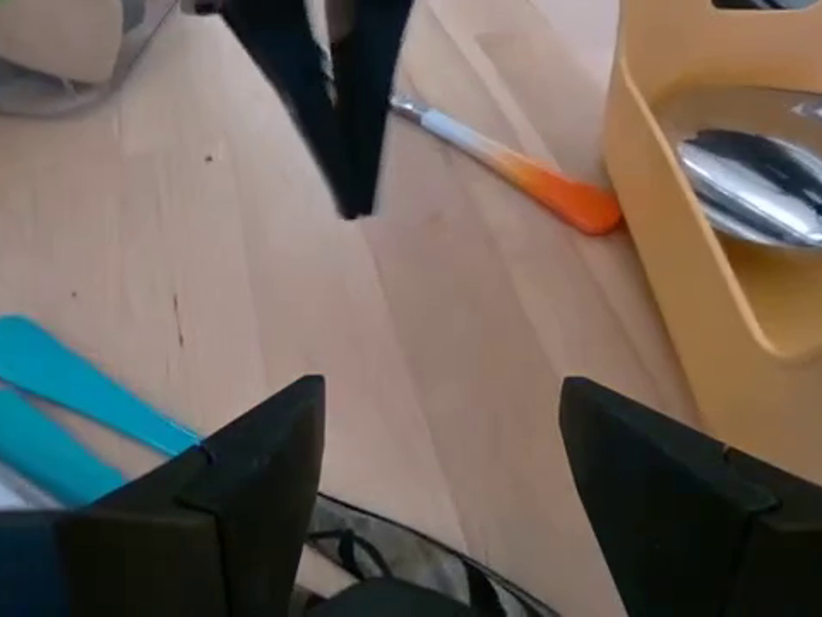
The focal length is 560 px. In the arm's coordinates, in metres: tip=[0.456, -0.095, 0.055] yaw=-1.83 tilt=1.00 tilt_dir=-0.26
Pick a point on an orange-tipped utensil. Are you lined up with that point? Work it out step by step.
Orange-tipped utensil: at (528, 172)
Where the gripper would land if it went straight down: (432, 503)
Error right in the picture ≈ 0.046 m
Error up in the picture ≈ 0.139 m
Picture right, in the arm's axes = (cos(yaw), sin(yaw)) = (cos(-1.83), sin(-1.83)) = (-0.256, -0.967)
Picture up, in the arm's axes = (-sin(yaw), cos(yaw)) = (0.967, -0.256)
Move = error right · picture right + error up · picture up = 0.046 · (-0.256, -0.967) + 0.139 · (0.967, -0.256) = (0.123, -0.080) m
New position = tip + move = (0.456, -0.095) + (0.123, -0.080) = (0.579, -0.175) m
Length of the move = √(0.123² + (-0.080)²) = 0.147 m
Lined up (within 0.02 m)? 0.147 ≥ 0.02, so no
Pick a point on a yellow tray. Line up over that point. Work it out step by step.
Yellow tray: at (810, 326)
Where the gripper would land if it went straight down: (432, 503)
Error right in the picture ≈ 0.138 m
Error up in the picture ≈ 0.062 m
Picture right, in the arm's axes = (cos(yaw), sin(yaw)) = (cos(-1.83), sin(-1.83)) = (-0.256, -0.967)
Picture up, in the arm's axes = (-sin(yaw), cos(yaw)) = (0.967, -0.256)
Move = error right · picture right + error up · picture up = 0.138 · (-0.256, -0.967) + 0.062 · (0.967, -0.256) = (0.025, -0.149) m
New position = tip + move = (0.456, -0.095) + (0.025, -0.149) = (0.481, -0.244) m
Length of the move = √(0.025² + (-0.149)²) = 0.151 m
Already lined up (within 0.02 m)? 0.151 ≥ 0.02, so no
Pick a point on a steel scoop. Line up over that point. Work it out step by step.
Steel scoop: at (759, 179)
Where the gripper would land if it went straight down: (432, 503)
Error right in the picture ≈ 0.116 m
Error up in the picture ≈ 0.101 m
Picture right, in the arm's axes = (cos(yaw), sin(yaw)) = (cos(-1.83), sin(-1.83)) = (-0.256, -0.967)
Picture up, in the arm's axes = (-sin(yaw), cos(yaw)) = (0.967, -0.256)
Move = error right · picture right + error up · picture up = 0.116 · (-0.256, -0.967) + 0.101 · (0.967, -0.256) = (0.068, -0.138) m
New position = tip + move = (0.456, -0.095) + (0.068, -0.138) = (0.524, -0.233) m
Length of the move = √(0.068² + (-0.138)²) = 0.154 m
Already lined up (within 0.02 m)? 0.154 ≥ 0.02, so no
